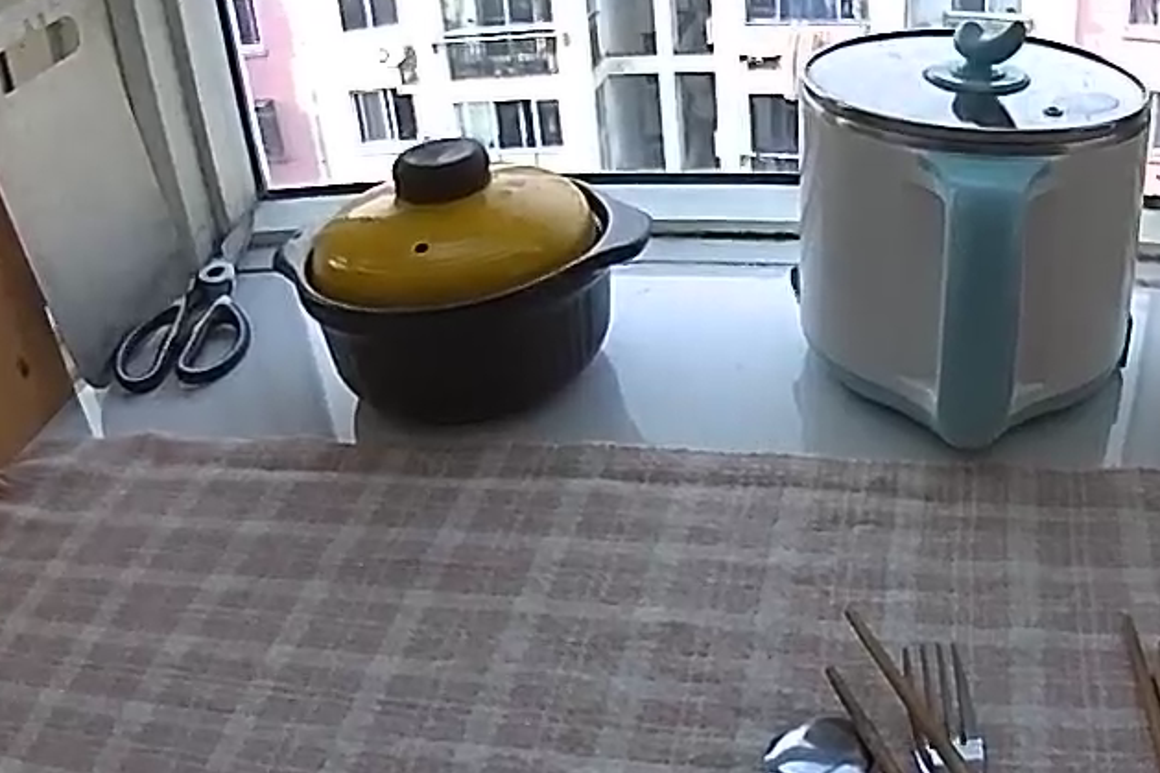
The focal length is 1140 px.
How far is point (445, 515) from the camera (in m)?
0.497
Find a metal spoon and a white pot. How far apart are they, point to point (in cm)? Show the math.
Metal spoon: at (814, 762), depth: about 37.7 cm
White pot: at (967, 172), depth: about 43.3 cm
Gap in the image plane: about 23.1 cm
Depth gap = 43.3 - 37.7 = 5.6 cm
Total distance = sqrt(gap in the image plane^2 + depth gap^2) = sqrt(23.1^2 + 5.6^2) = 23.8 cm
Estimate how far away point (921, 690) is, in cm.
40.5
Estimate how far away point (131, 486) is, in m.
0.528
